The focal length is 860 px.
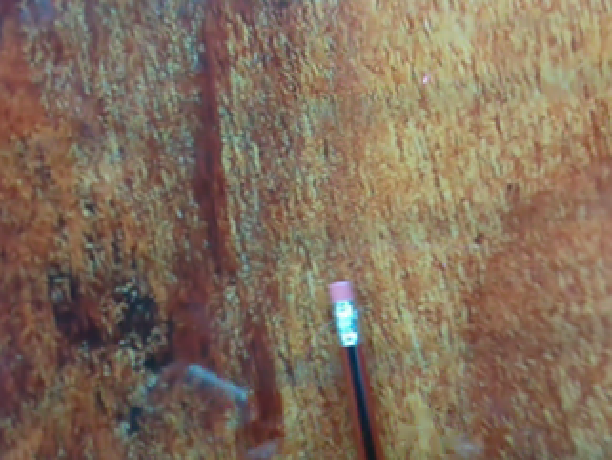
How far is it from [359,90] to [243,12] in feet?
0.145

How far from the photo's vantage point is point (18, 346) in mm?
278

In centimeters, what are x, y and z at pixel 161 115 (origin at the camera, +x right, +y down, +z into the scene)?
(-4.5, -3.6, 27.7)

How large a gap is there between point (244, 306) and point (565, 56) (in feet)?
0.420

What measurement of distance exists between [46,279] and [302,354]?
83 mm

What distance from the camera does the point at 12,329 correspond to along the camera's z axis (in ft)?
0.912

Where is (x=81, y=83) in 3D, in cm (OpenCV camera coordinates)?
(-7.0, -4.6, 27.9)

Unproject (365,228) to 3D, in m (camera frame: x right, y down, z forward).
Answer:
(0.019, -0.001, 0.271)

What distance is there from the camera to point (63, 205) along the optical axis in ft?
0.913

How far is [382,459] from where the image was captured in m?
0.266

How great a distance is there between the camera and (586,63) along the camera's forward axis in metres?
0.267

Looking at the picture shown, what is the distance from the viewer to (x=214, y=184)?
0.275 metres

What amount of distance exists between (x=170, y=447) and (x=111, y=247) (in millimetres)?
65

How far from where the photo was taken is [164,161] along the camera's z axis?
276 millimetres

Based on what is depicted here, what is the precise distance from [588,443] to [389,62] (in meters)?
0.135

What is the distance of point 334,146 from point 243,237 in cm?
4.1

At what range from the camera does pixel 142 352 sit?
27.5cm

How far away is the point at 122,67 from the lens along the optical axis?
0.914ft
